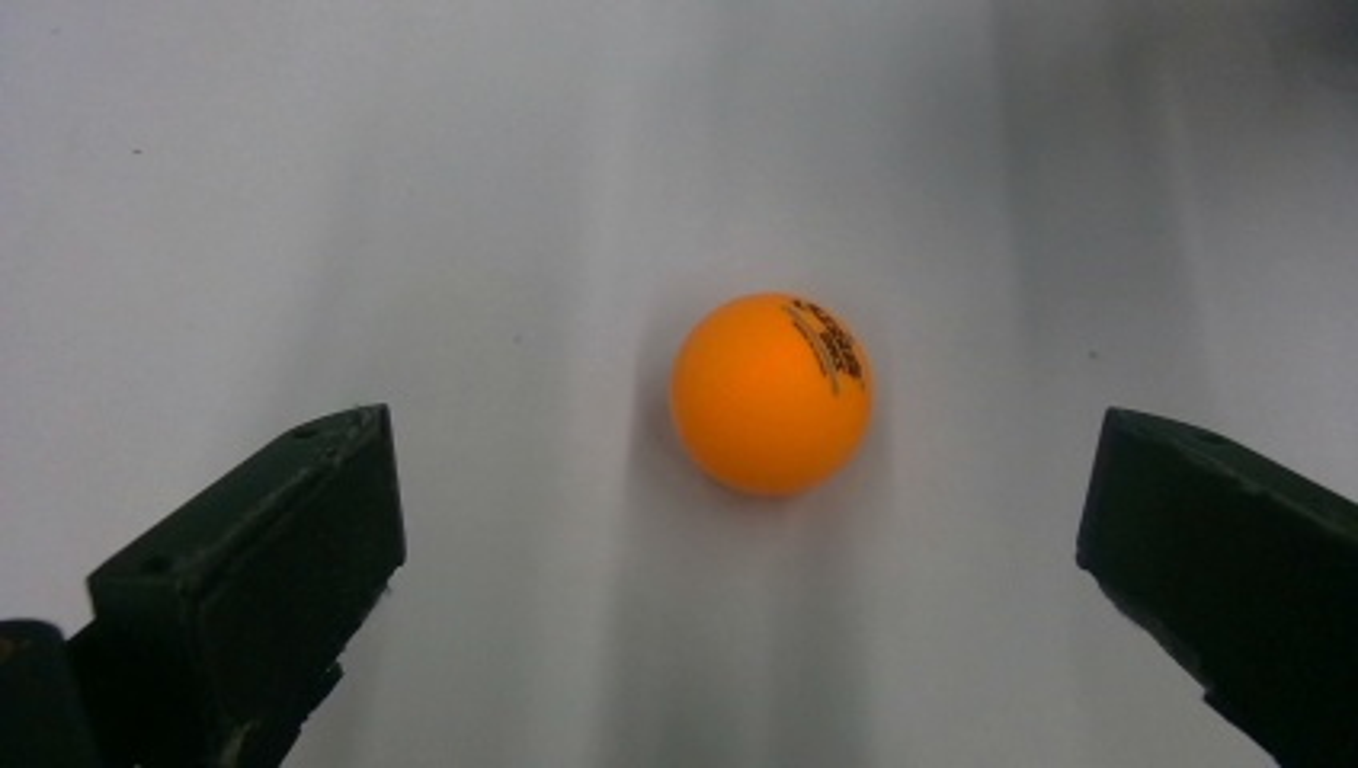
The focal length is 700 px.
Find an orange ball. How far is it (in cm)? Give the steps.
Pixel: (770, 382)
Endpoints: (670, 395), (869, 395)
Size in pixels = 869 − 670 = 199 px
Actual size ≈ 3.7 cm
Depth = focal length × actual size ÷ size in pixels = 700 × 3.7 ÷ 199 = 13.0 cm
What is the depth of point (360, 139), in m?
0.198
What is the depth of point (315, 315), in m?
0.181
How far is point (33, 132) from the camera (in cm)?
20.8
